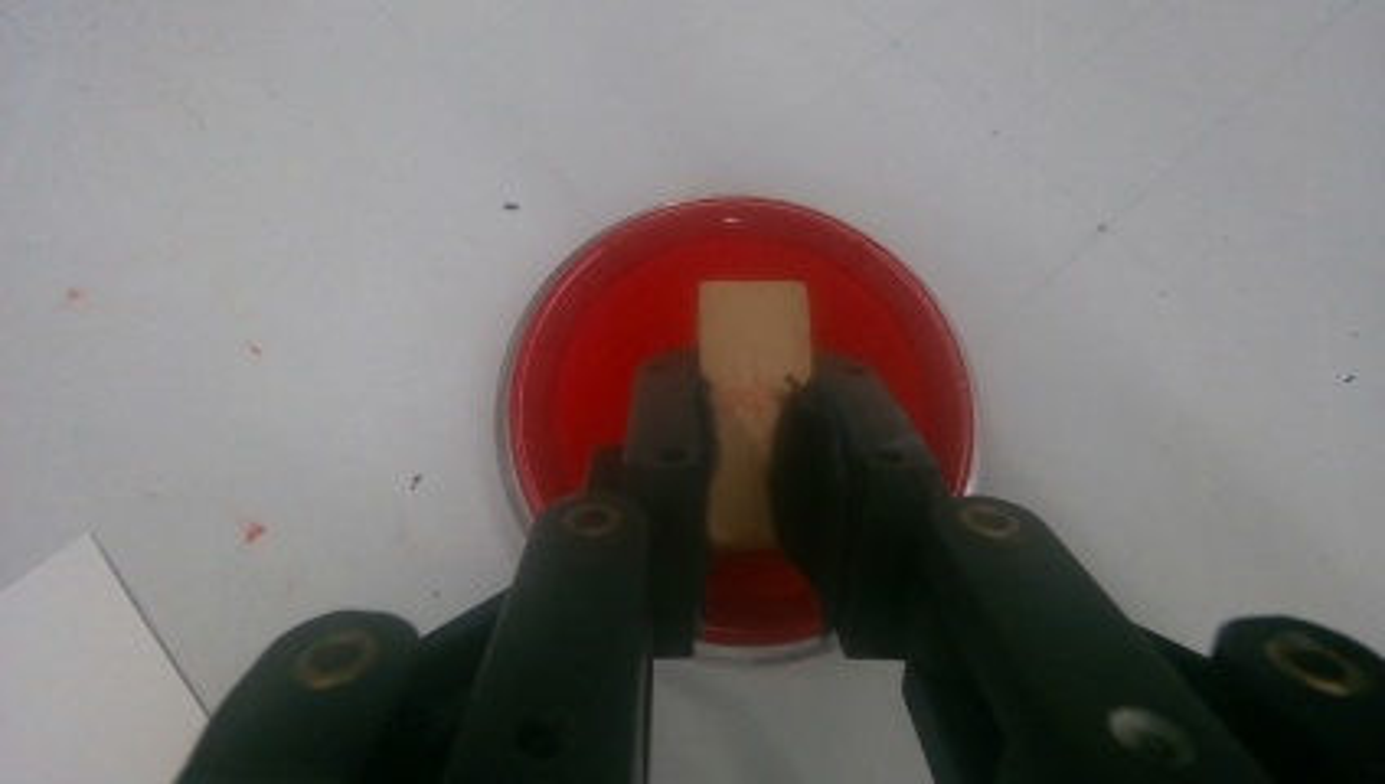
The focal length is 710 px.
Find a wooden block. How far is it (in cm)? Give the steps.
Location: (752, 315)
Edges: (756, 282), (756, 547)
Apparent size = 547 - 282 = 265 px
Actual size ≈ 3.6 cm
Depth = focal length × actual size / apparent size = 710 × 3.6 / 265 = 9.6 cm
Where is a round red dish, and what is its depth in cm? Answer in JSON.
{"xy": [612, 311], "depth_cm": 12.2}
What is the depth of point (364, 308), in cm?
13.4
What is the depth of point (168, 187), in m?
0.141
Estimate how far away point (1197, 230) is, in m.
0.145
